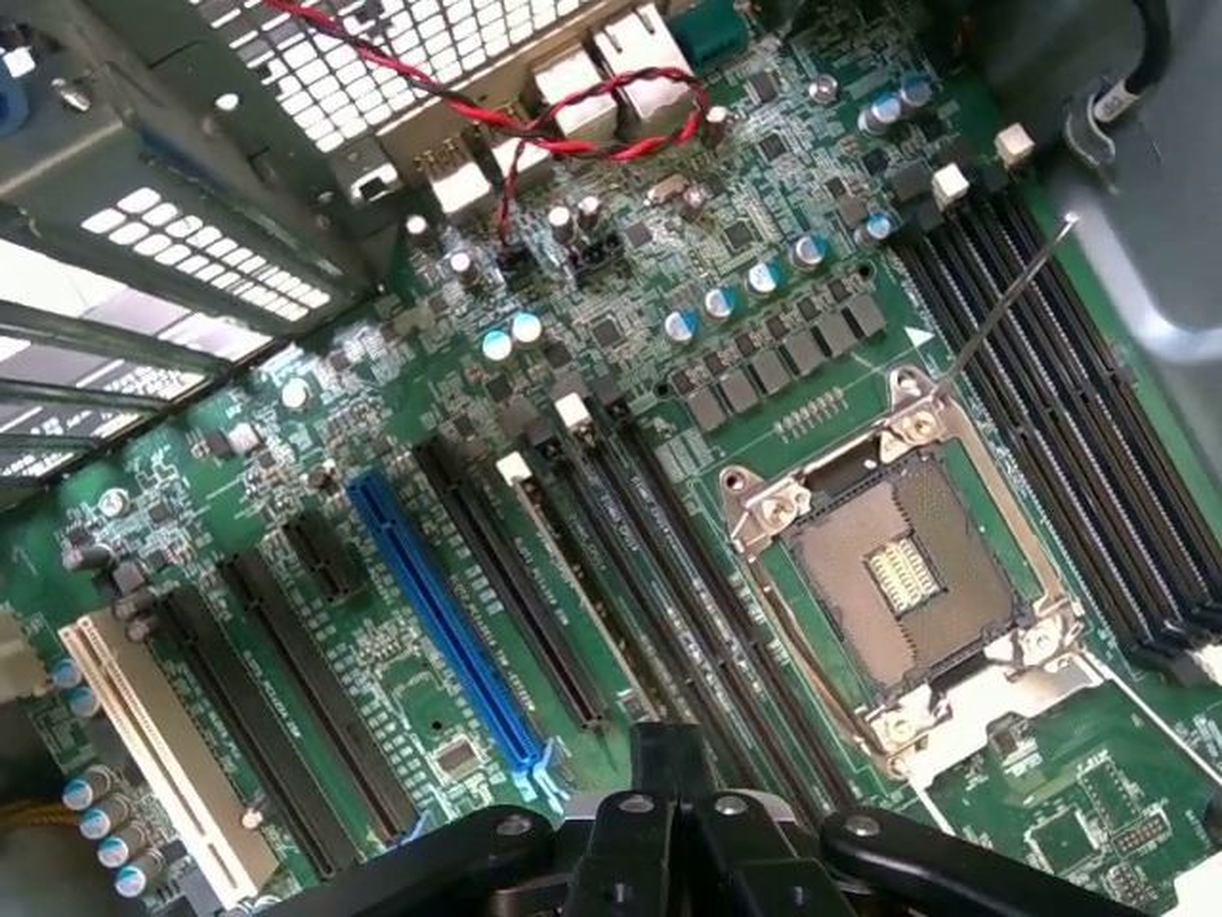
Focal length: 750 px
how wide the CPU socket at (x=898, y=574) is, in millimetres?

80 millimetres

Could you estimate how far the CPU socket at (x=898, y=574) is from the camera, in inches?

8.4 inches

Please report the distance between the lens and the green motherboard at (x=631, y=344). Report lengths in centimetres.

21.1 centimetres

